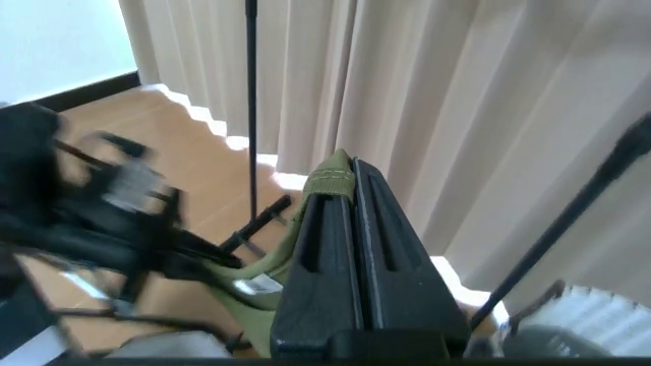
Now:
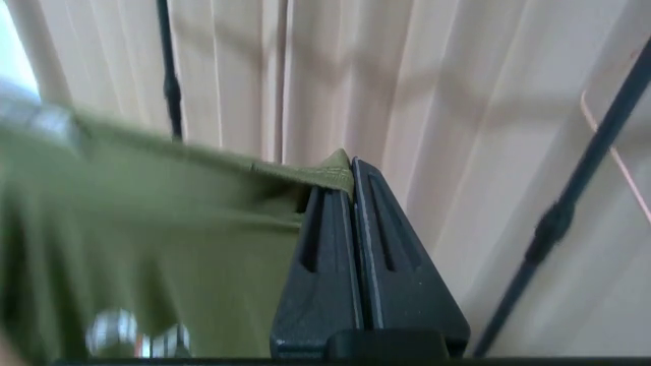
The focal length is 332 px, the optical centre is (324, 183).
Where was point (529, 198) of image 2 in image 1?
[608, 133]
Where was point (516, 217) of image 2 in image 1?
[588, 153]
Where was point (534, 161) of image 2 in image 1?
[625, 90]
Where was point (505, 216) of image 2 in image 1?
[575, 151]
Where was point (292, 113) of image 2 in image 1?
[364, 26]
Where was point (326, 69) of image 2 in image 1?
out of view
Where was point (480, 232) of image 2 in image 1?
[543, 167]
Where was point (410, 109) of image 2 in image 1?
[493, 25]
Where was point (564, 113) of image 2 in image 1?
out of view
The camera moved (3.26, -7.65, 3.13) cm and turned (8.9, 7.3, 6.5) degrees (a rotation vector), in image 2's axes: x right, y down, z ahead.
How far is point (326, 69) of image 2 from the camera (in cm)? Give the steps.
In image 1: out of view, so can't triangulate
Depth by eye ~ 67.1 cm
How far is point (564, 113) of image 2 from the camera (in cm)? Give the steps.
In image 1: out of view, so can't triangulate
Depth by eye ~ 54.4 cm
